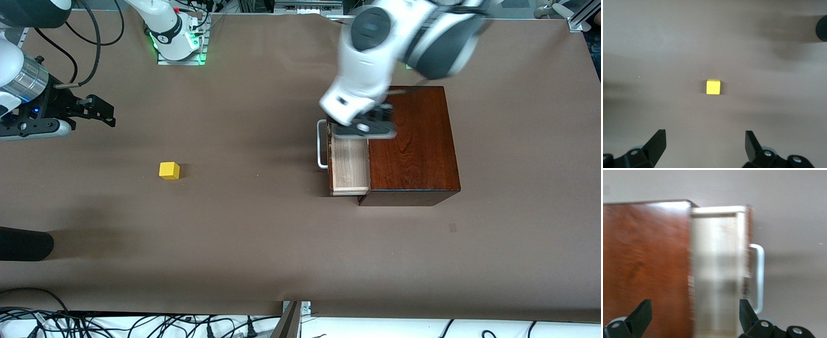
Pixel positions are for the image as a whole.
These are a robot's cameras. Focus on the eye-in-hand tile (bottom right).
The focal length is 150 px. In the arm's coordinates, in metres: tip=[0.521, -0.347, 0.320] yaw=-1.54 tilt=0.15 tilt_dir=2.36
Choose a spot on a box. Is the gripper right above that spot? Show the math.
Box: at (633, 266)
Spot straight below the gripper: (709, 257)
Gap right in the image ≈ -0.144 m
Gap up in the image ≈ 0.004 m
Image right, in the arm's axes = (cos(yaw), sin(yaw)) = (cos(-1.54), sin(-1.54)) = (0.031, -1.000)
Image up, in the arm's axes = (-sin(yaw), cos(yaw)) = (1.000, 0.031)
Move = gap right * image right + gap up * image up = -0.144 * (0.031, -1.000) + 0.004 * (1.000, 0.031) = (0.000, 0.144) m
Target = tip + move = (0.521, -0.347) + (0.000, 0.144) = (0.521, -0.203) m
Length of the move = sqrt(0.000^2 + 0.144^2) = 0.144 m
Lined up (within 0.02 m)? 0.144 >= 0.02, so no
